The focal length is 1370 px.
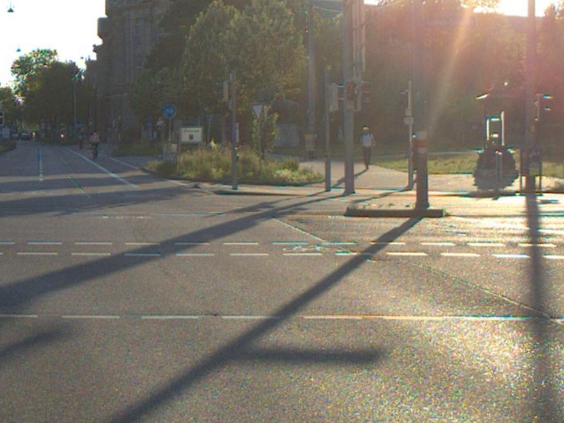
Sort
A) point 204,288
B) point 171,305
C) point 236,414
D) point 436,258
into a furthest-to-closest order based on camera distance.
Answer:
point 436,258 → point 204,288 → point 171,305 → point 236,414

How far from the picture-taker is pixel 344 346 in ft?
34.3

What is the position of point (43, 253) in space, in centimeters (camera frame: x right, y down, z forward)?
(-312, 54, 1782)

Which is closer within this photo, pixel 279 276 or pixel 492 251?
pixel 279 276

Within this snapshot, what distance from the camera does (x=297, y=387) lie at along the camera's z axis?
8.70 meters

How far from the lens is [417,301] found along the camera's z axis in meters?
13.4

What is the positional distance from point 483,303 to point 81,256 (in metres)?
6.09

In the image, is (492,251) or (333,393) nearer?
(333,393)

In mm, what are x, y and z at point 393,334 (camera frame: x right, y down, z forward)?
(860, 923, 11124)

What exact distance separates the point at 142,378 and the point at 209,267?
771 centimetres

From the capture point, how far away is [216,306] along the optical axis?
41.6 feet

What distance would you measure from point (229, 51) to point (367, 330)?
45467 millimetres

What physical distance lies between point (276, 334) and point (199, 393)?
270cm

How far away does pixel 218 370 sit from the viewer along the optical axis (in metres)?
9.23

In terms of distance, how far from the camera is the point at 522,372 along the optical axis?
372 inches

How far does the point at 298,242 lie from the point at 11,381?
11.8m

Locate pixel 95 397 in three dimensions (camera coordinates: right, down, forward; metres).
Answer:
(-1.10, 1.05, 8.09)

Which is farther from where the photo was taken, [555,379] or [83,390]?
[555,379]

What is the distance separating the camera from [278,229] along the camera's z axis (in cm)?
2279

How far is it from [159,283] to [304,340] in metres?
4.14

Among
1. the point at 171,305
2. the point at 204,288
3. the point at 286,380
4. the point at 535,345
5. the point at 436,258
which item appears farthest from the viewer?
the point at 436,258

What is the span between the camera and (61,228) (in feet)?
73.9

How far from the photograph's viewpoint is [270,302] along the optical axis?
12.9m
